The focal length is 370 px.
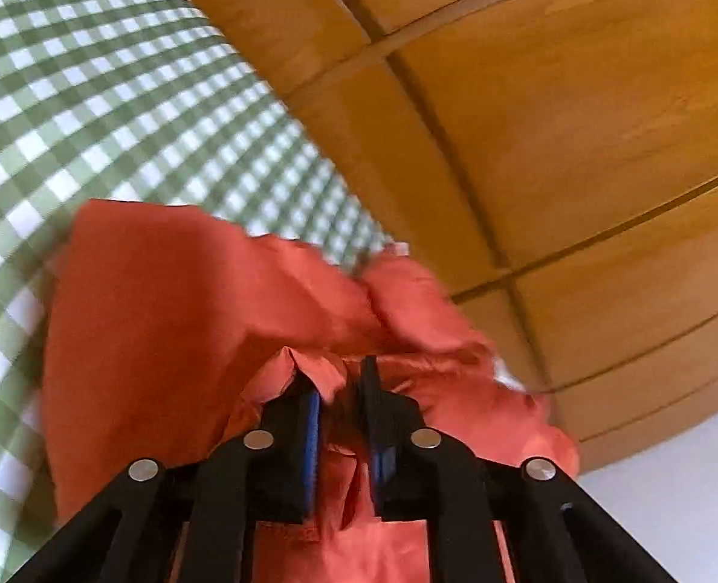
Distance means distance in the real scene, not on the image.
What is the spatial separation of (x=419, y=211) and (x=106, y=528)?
18.54 inches

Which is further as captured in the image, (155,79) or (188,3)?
(188,3)

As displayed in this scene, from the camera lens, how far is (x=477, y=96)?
1.179ft

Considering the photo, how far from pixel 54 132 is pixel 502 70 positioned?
0.410 meters

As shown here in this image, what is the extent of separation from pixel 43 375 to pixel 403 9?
0.418m

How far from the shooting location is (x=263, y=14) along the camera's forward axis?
311 mm

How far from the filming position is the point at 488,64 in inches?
13.02

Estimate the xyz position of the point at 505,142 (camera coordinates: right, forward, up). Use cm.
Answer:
(17.5, 39.2, 17.4)

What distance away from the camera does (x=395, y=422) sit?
88 mm

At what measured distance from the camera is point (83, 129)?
0.519ft

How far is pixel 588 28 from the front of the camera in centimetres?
27.8

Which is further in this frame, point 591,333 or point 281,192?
point 591,333

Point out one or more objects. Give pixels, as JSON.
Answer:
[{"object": "green-and-white checked cloth", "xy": [9, 84]}, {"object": "orange-red garment", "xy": [173, 309]}]

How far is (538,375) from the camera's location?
0.699m

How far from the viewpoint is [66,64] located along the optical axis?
0.482 ft

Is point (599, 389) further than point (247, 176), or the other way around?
point (599, 389)

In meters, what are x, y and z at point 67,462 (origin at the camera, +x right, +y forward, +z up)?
(-0.111, 0.099, -0.068)

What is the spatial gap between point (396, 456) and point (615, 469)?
5.079 feet
